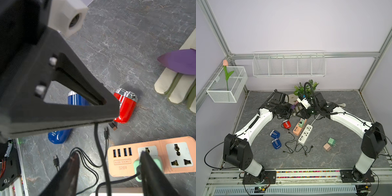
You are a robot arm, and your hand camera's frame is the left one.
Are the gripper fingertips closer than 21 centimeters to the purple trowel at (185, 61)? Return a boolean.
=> False
